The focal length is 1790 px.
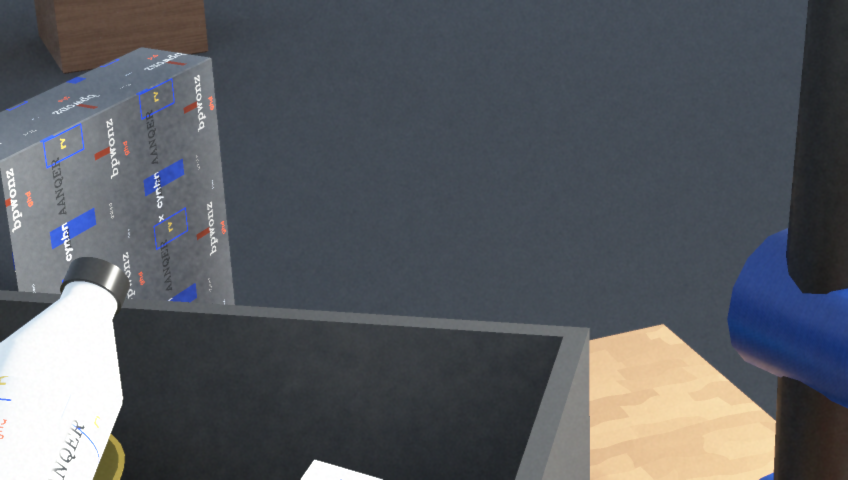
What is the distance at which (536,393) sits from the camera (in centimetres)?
89.3

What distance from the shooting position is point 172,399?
0.944 meters

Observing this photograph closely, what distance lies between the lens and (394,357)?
0.903 meters

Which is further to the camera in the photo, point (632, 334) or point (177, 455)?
point (632, 334)

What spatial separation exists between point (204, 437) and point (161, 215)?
0.185 meters

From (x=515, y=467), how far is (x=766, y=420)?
1.206 feet

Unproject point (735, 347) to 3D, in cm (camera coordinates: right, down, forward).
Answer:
(17.9, 6.2, 102.7)

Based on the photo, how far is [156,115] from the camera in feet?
3.486

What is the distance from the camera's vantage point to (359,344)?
2.967ft

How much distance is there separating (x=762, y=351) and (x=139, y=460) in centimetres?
35.1

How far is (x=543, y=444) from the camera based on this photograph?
783 mm

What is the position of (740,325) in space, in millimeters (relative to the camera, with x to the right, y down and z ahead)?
(179, 48, 1012)

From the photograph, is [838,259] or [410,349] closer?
[410,349]

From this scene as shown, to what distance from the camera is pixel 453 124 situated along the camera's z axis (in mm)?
3581

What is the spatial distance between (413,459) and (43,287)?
0.777 feet

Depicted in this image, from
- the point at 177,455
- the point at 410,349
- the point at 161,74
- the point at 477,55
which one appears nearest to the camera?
the point at 410,349

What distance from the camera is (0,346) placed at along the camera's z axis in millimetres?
796

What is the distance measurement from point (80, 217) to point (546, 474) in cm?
36.9

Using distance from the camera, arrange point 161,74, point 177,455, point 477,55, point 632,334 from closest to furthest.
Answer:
point 177,455 < point 161,74 < point 632,334 < point 477,55

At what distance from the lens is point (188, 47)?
4059 mm

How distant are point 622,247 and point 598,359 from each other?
1698 millimetres

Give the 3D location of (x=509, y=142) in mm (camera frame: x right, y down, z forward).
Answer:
(166, -189, 3476)

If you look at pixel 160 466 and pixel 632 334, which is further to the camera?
pixel 632 334
